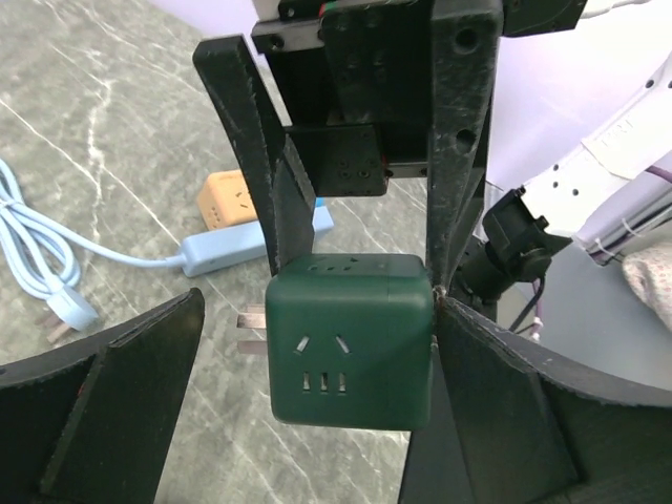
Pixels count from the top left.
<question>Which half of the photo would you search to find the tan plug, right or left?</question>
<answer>Left</answer>
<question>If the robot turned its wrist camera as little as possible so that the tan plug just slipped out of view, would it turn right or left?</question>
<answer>Right</answer>
